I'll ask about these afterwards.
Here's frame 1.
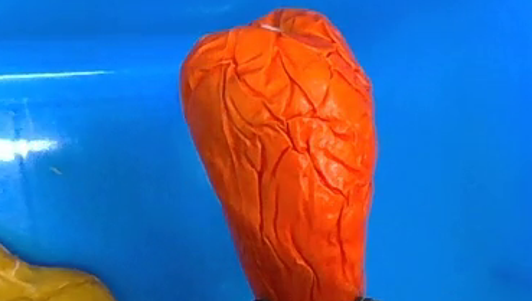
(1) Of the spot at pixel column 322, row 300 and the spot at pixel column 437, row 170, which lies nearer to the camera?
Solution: The spot at pixel column 322, row 300.
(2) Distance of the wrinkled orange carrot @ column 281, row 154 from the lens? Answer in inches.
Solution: Approximately 4.7 inches.
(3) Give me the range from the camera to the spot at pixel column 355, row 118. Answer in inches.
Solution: Approximately 4.8 inches.
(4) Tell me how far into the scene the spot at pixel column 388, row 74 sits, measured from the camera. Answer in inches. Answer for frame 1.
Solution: Approximately 6.8 inches.
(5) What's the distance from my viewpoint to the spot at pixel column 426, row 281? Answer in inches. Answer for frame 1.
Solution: Approximately 6.5 inches.
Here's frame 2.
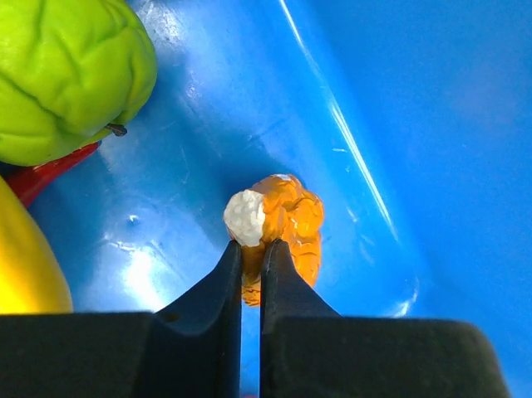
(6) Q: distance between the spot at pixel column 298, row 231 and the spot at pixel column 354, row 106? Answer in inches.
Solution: Approximately 2.9 inches.
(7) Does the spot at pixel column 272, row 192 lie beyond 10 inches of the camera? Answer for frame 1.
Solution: No.
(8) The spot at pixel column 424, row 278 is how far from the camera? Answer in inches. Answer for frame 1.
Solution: Approximately 6.6 inches.
